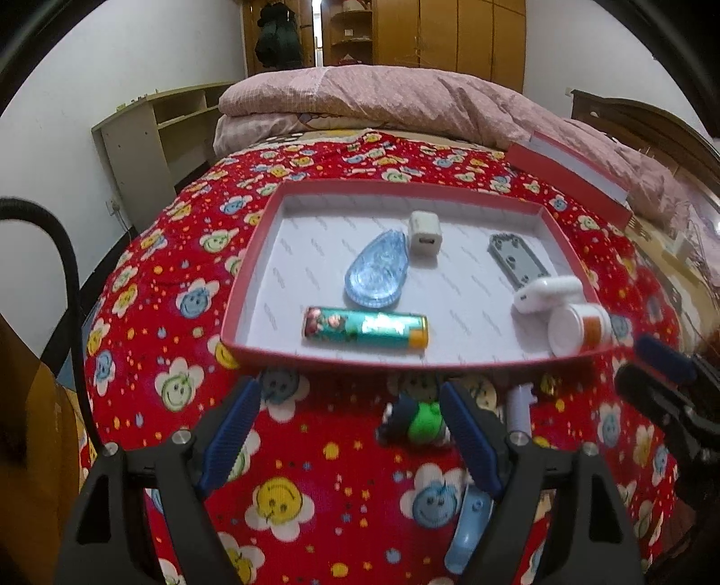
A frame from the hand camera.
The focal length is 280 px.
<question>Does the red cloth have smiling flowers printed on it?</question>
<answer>Yes, the red cloth is printed with smiling flowers.</answer>
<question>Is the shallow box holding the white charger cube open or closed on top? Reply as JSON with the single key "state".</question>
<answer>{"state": "open"}</answer>
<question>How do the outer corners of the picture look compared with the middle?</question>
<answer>Darker, with black edges</answer>
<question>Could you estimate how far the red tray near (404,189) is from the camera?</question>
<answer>Roughly 24.2 cm</answer>
